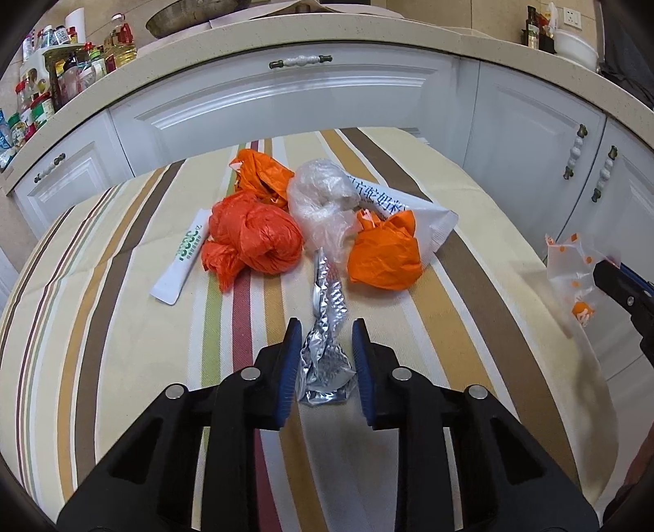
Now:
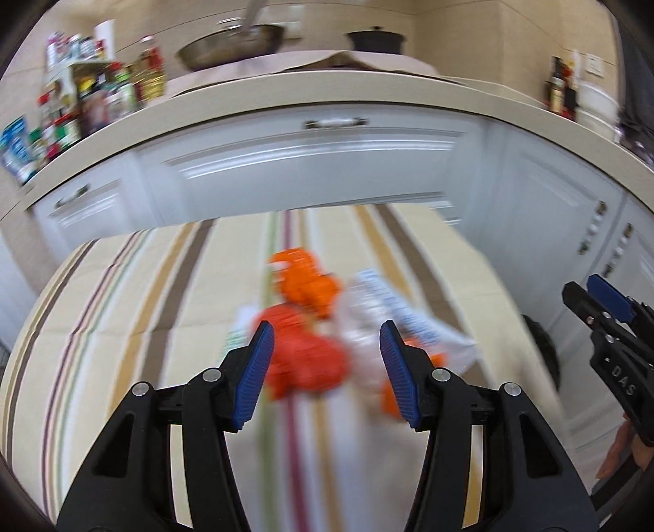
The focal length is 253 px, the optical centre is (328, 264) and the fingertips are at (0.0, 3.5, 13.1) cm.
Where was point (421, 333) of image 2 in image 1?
[387, 203]
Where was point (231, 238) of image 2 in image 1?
[200, 167]
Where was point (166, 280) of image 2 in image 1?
[135, 214]
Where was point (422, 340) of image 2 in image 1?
[390, 209]
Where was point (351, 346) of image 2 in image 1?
[310, 218]
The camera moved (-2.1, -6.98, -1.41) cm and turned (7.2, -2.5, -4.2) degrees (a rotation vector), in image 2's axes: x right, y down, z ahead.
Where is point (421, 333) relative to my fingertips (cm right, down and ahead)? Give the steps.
Match in image 1: (387, 203)
Lens distortion: too large to triangulate
Depth ≈ 17.9 cm
Right of the camera ≈ 7.2 cm
Down from the camera ≈ 5.3 cm
From the fingertips = (right, down, depth) - fingertips = (7.2, 5.3, 17.9) - (0.0, 3.5, 13.1) = (7.2, 1.8, 4.8) cm
Would the fingertips close on that exact spot? no
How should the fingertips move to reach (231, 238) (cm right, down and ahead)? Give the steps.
Match in image 1: (200, 167)
Lens distortion: too large to triangulate
Depth ≈ 34.1 cm
Right of the camera ≈ -13.7 cm
Down from the camera ≈ -3.7 cm
From the fingertips = (right, down, depth) - fingertips = (-13.7, -3.7, 34.1) - (0.0, 3.5, 13.1) = (-13.7, -7.2, 21.0) cm
Would the fingertips close on that exact spot? no
